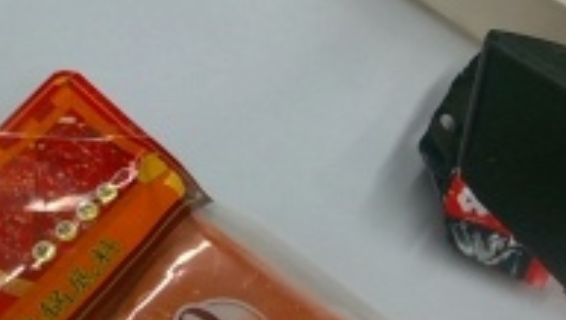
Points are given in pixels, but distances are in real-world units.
d(the point at (10, 189), the point at (309, 115)): 0.145 meters
lens-to-point at (488, 80) distance: 0.093 meters
depth at the point at (10, 189): 0.234 meters
estimated depth of the point at (139, 245): 0.231 meters
lens-to-point at (309, 115) distance: 0.314 meters
nearest pick (the point at (397, 277), the point at (156, 245)): the point at (156, 245)
the point at (159, 98) depth: 0.295 meters
